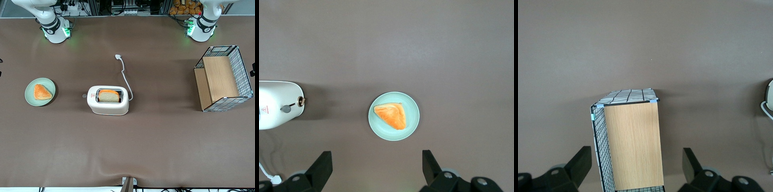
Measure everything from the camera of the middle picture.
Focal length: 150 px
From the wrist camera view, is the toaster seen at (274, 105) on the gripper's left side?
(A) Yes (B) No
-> (A) Yes
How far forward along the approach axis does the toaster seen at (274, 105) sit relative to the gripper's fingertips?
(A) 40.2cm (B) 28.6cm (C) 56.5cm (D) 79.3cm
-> (B) 28.6cm
